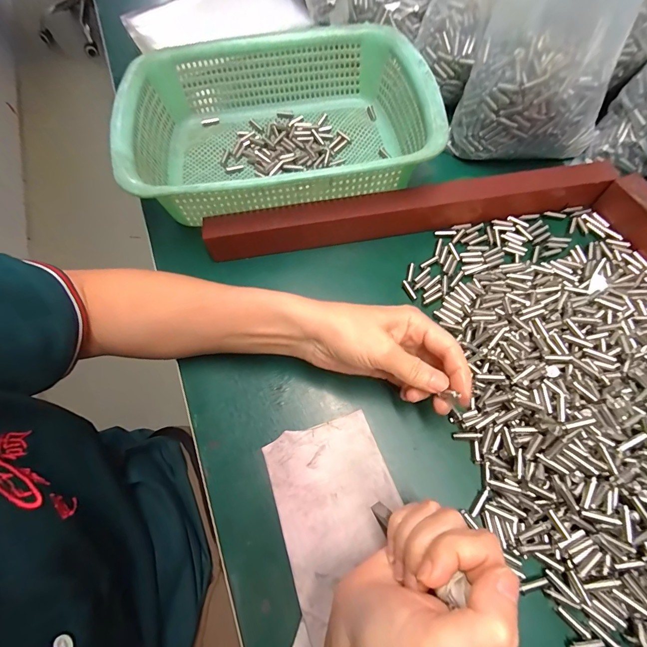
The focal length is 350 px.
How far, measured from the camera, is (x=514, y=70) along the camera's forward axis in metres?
0.31

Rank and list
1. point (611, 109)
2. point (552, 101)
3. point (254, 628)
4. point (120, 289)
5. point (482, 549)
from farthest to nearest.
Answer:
1. point (611, 109)
2. point (552, 101)
3. point (120, 289)
4. point (254, 628)
5. point (482, 549)

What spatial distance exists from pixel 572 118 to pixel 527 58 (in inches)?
2.87

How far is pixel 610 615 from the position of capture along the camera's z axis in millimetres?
217

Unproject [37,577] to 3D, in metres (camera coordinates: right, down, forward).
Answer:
(-0.142, 0.126, 0.173)

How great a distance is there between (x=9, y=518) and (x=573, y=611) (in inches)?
13.17

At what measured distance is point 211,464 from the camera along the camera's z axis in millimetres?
269

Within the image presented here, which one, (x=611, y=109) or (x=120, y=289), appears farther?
(x=611, y=109)

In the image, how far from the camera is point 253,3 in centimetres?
56.5

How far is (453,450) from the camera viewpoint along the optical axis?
0.27m

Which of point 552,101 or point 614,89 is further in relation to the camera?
point 614,89

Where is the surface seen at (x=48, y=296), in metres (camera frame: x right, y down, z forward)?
(-0.186, -0.018, 0.236)

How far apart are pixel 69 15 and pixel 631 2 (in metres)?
2.38

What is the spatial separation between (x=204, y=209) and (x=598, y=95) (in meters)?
0.38

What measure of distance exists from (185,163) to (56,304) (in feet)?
0.77

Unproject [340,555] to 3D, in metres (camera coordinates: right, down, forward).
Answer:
(0.011, 0.158, 0.238)

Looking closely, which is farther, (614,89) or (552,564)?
(614,89)

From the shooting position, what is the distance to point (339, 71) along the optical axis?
41.3 cm

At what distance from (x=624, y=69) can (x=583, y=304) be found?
0.27 metres

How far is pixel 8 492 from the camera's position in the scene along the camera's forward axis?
18.0 centimetres

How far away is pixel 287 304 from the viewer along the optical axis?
25.0 cm

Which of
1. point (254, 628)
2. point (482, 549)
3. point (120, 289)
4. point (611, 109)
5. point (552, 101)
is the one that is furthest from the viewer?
point (611, 109)

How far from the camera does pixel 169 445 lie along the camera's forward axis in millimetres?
418
